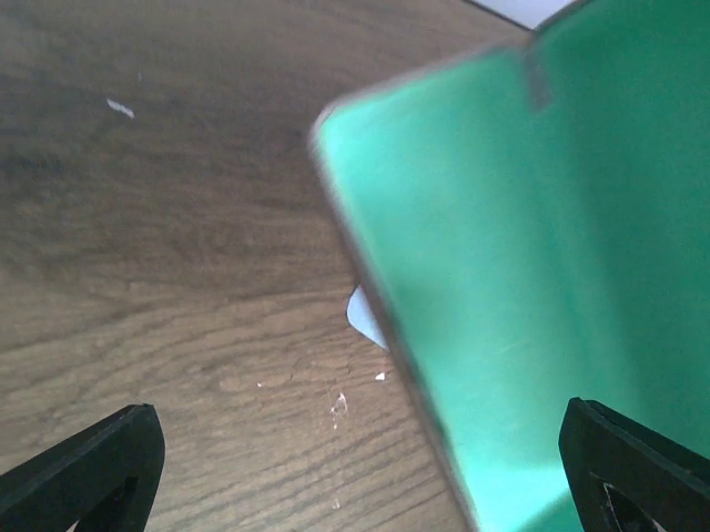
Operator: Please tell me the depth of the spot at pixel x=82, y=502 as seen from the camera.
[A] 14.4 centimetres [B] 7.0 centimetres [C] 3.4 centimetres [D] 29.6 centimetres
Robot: B
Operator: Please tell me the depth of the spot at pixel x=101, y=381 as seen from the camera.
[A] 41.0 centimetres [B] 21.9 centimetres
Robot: B
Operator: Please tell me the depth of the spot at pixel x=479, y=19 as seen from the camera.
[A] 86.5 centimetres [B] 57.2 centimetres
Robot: B
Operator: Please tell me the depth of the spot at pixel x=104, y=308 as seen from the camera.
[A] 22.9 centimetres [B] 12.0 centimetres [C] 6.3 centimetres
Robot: A
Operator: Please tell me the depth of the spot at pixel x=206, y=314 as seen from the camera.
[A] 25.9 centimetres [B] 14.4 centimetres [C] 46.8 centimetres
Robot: A
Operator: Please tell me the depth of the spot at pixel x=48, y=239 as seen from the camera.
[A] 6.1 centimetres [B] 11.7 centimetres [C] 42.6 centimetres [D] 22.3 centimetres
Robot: D
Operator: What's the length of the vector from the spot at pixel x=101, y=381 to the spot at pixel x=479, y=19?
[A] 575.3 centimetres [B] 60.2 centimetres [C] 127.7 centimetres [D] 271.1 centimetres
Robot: B
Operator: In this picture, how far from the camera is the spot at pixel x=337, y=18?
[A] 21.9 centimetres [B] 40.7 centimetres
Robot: B
